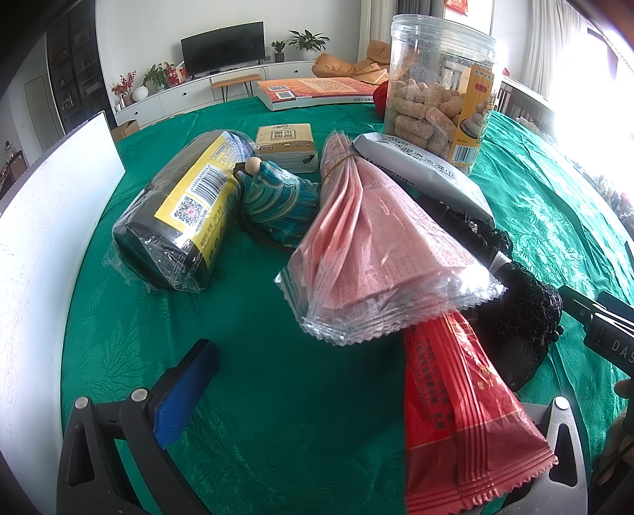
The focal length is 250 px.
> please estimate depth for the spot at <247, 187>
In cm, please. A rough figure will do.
13
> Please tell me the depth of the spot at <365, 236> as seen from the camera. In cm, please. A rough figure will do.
9
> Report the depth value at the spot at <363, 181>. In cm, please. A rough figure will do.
12
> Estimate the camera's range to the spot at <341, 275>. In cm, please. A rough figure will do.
8
